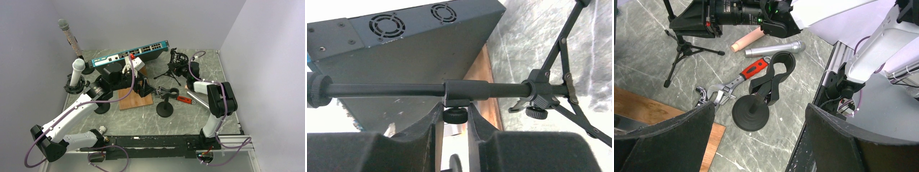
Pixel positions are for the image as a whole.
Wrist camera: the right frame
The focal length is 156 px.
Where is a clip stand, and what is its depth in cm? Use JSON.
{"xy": [750, 115], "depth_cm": 44.6}
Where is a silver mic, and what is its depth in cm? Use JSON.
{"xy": [774, 48], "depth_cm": 55.5}
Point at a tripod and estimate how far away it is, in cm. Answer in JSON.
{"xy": [682, 46], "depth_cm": 42.0}
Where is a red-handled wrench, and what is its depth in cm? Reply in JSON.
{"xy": [732, 84], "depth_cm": 47.6}
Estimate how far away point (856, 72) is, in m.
0.405
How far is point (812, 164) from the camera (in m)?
0.448
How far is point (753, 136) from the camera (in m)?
0.439
